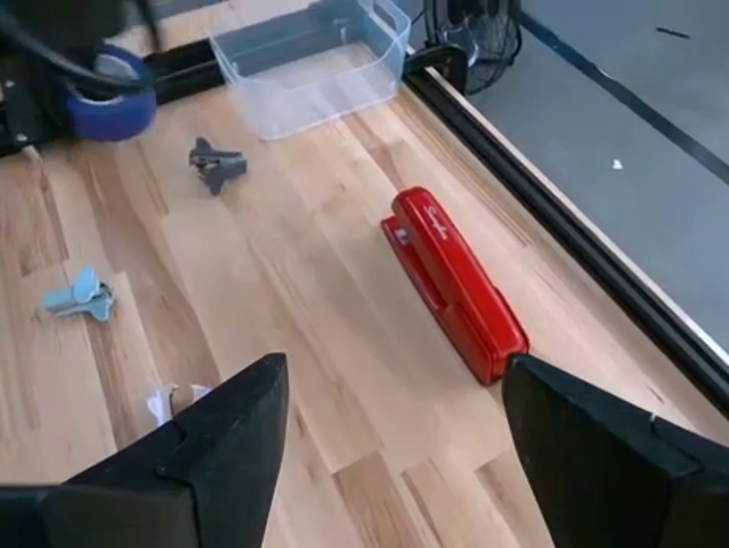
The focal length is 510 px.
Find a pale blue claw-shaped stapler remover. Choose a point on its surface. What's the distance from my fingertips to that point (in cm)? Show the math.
Where the fingertips would meet: at (404, 372), depth ≈ 10.9 cm
Pale blue claw-shaped stapler remover: at (87, 297), depth ≈ 41.8 cm
Forward = object depth - fingertip depth = 41.8 - 10.9 = 30.9 cm
Right of the fingertips ≈ -23.1 cm
Down from the fingertips ≈ -0.8 cm
Straight-line distance = √(forward² + right² + down²) = √(30.9² + (-23.1)² + (-0.8)²) = 38.6 cm
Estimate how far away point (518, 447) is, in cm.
9.8
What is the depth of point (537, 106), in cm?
191.5
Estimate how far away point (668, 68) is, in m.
2.031
